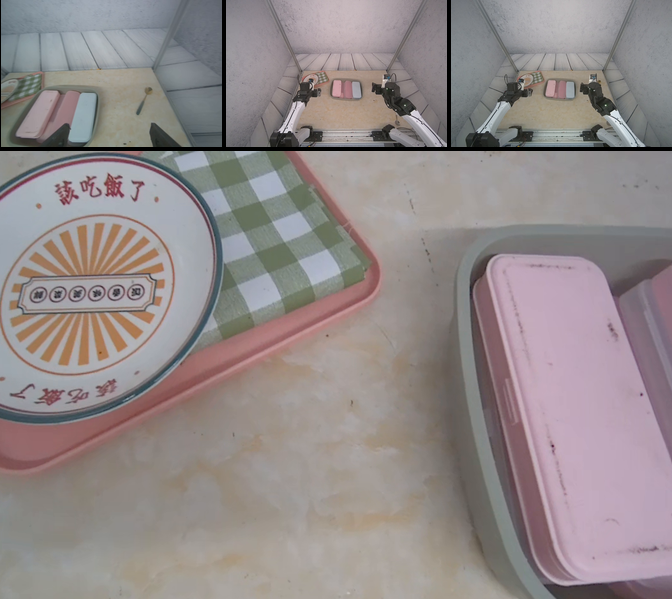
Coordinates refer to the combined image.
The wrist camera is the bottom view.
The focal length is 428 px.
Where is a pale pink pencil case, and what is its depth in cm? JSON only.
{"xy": [587, 418], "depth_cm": 25.4}
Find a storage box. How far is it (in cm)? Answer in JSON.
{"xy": [474, 418], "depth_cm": 24.0}
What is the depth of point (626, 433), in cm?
25.5
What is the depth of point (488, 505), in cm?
23.1
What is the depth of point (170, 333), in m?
0.28
